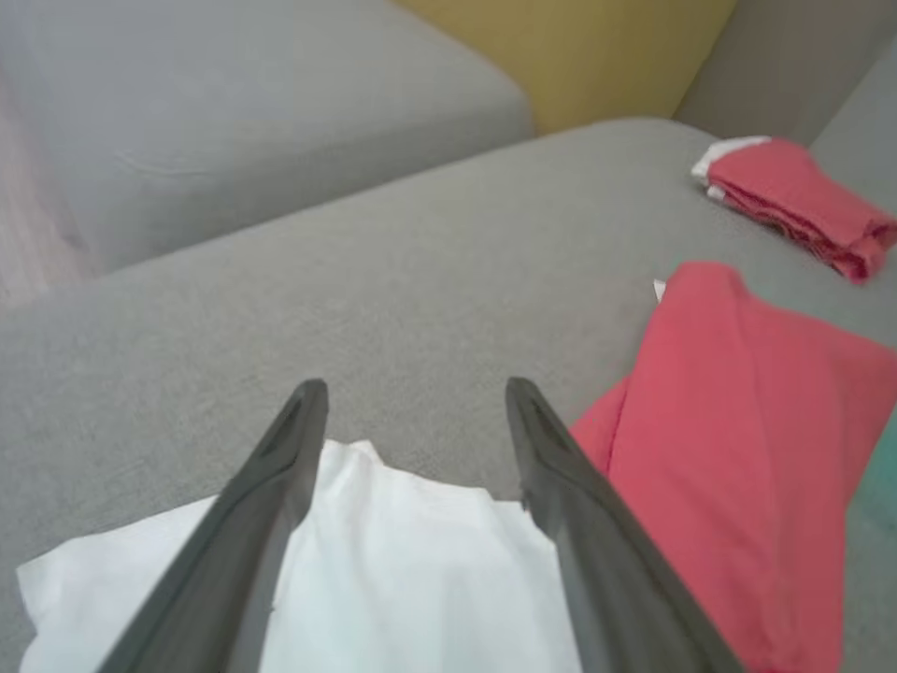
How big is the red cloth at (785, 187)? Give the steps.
Actual size ~ 15.1 cm
Edge pixels: (729, 153), (885, 250)
Size in the image = sqrt((885 - 729)**2 + (250 - 153)**2) = 184 px
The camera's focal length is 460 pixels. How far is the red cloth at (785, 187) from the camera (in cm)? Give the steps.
Depth = focal length * actual size / size in the image = 460 * 15.1 / 184 = 37.8 cm
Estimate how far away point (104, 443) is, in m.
0.19
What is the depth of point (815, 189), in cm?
37.4
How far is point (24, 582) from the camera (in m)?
0.15
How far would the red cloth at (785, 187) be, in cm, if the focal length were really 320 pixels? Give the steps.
Depth = focal length * actual size / size in the image = 320 * 15.1 / 184 = 26.3 cm
